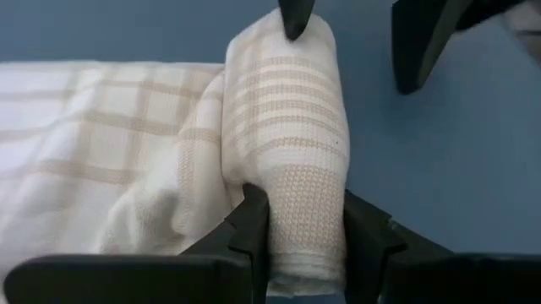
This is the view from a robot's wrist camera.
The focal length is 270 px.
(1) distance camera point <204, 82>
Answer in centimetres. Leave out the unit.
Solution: 14
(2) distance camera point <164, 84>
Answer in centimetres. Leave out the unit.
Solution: 14
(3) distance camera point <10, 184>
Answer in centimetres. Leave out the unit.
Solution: 11
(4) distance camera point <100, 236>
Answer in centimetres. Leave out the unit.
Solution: 11
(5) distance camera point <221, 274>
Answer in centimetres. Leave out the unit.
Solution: 4
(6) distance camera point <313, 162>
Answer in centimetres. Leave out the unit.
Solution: 9
